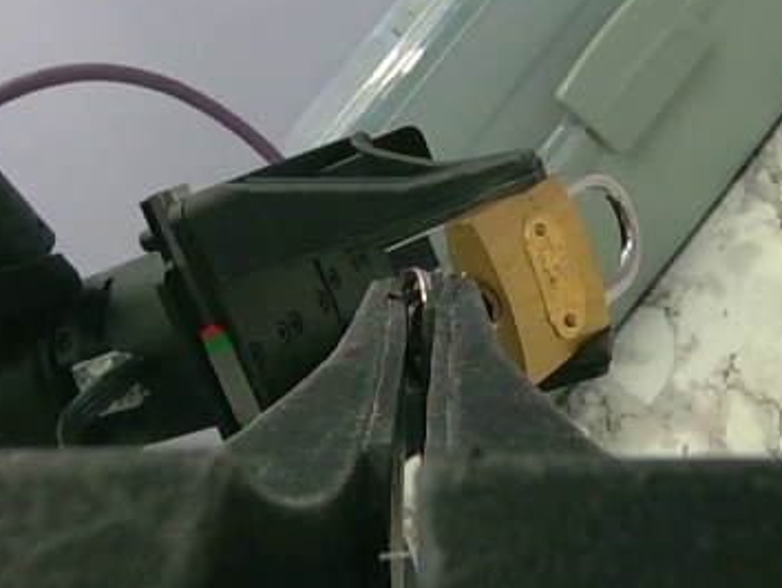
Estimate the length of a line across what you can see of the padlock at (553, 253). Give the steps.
Real size: about 3.4 cm
Edge pixels: (516, 195), (604, 331)
Size in pixels = sqrt((604 - 516)^2 + (331 - 195)^2) = 162 px
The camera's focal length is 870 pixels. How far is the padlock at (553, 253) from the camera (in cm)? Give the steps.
Distance = focal length * real size / size in pixels = 870 * 3.4 / 162 = 18.3 cm
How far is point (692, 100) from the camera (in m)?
0.510
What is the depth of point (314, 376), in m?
0.100
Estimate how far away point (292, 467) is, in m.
0.074
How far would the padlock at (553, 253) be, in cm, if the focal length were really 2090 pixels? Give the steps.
Distance = focal length * real size / size in pixels = 2090 * 3.4 / 162 = 43.9 cm
